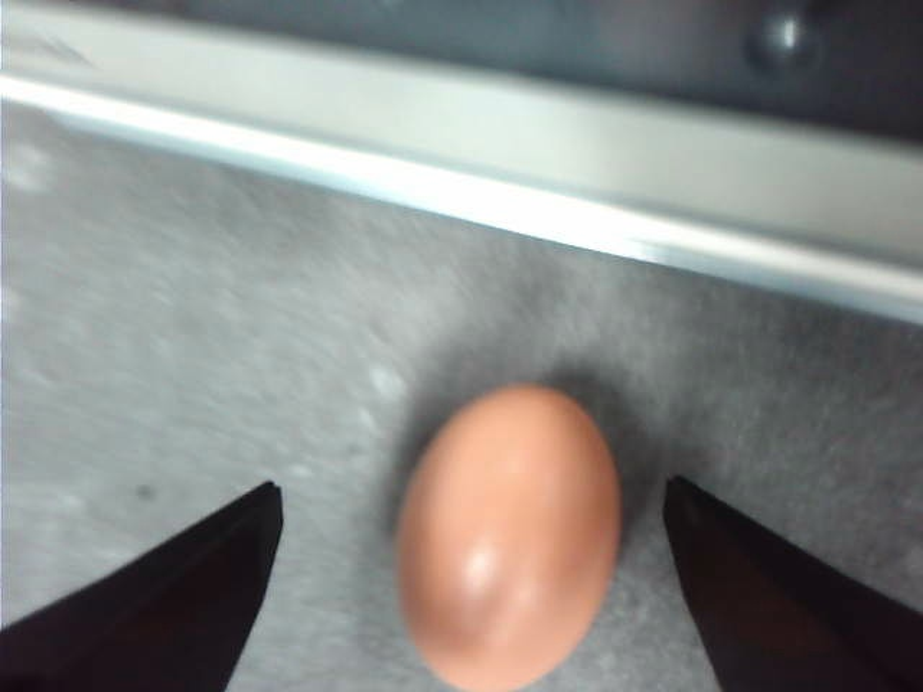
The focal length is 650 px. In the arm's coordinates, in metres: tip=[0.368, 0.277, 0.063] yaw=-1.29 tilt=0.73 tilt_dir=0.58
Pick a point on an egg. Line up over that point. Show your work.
Egg: pixel (508, 538)
Spot straight below the gripper: (478, 499)
Error right in the image ≈ 0.006 m
Error up in the image ≈ -0.007 m
Image right, in the arm's axes = (cos(yaw), sin(yaw)) = (cos(-1.29), sin(-1.29)) = (0.277, -0.961)
Image up, in the arm's axes = (-sin(yaw), cos(yaw)) = (0.961, 0.277)
Move = error right * image right + error up * image up = 0.006 * (0.277, -0.961) + (-0.007) * (0.961, 0.277) = (-0.005, -0.008) m
Target = tip + move = (0.368, 0.277) + (-0.005, -0.008) = (0.363, 0.269) m
Length of the move = sqrt((-0.005)^2 + (-0.008)^2) = 0.009 m
Lined up already (within 0.02 m)? 0.009 < 0.02, so yes
